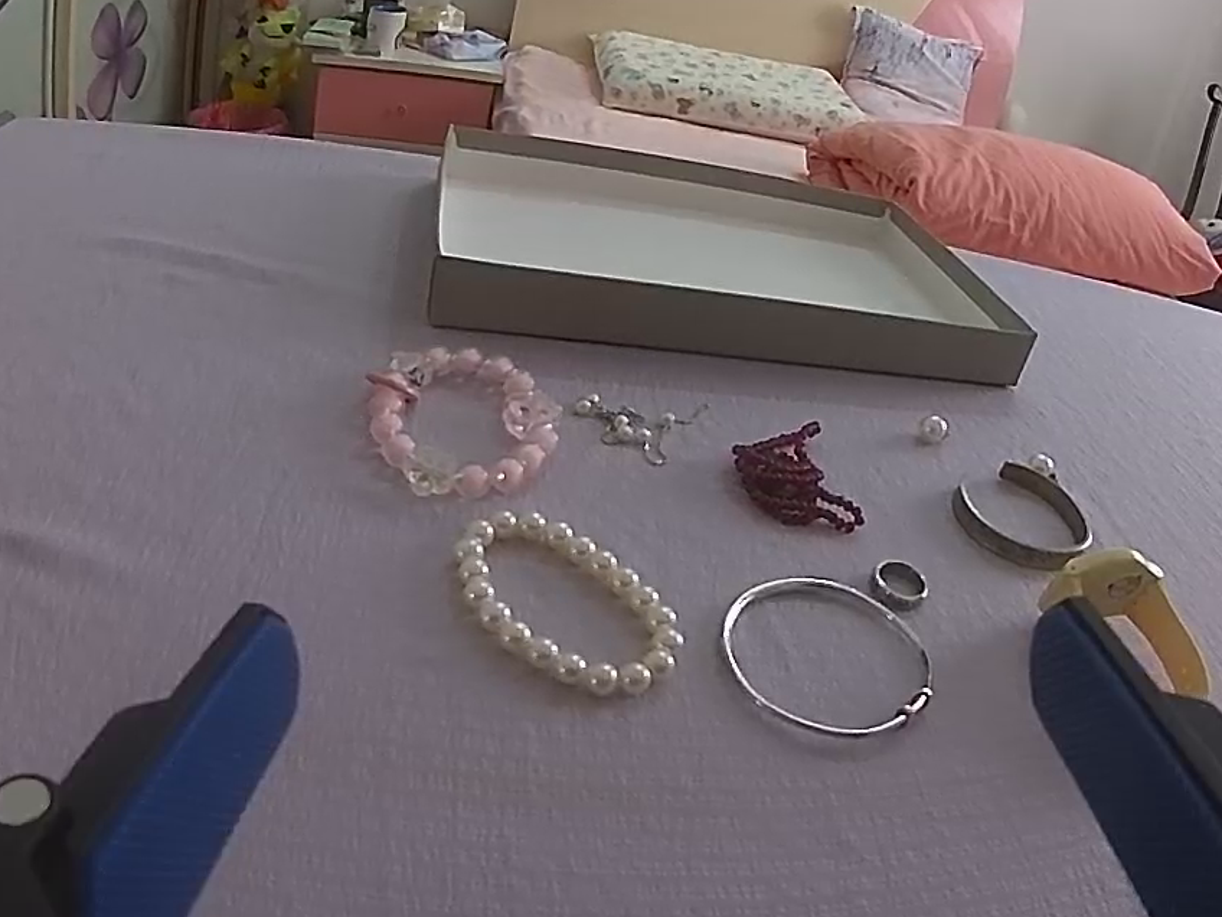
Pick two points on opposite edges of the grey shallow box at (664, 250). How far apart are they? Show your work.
True span ≈ 34.0 cm
Opposite edges: (435, 226), (984, 284)
Span in pixels = √((984 − 435)² + (284 − 226)²) = 552 px
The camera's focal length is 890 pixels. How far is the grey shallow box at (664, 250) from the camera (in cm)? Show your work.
Distance from the camera = focal length × true span / span in pixels = 890 × 34.0 / 552 = 54.8 cm
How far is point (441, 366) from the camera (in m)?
0.363
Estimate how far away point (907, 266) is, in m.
0.604
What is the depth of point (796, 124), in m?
2.033
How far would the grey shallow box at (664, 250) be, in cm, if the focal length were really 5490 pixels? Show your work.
Distance from the camera = focal length × true span / span in pixels = 5490 × 34.0 / 552 = 338.2 cm
